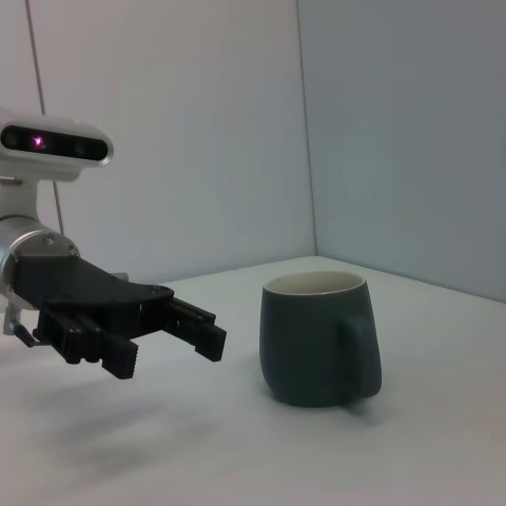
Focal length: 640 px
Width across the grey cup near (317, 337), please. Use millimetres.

Width-wise, the grey cup near (317, 337) comes in at 91 mm.

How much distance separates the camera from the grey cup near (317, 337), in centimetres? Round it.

The depth of the grey cup near (317, 337) is 47 cm.

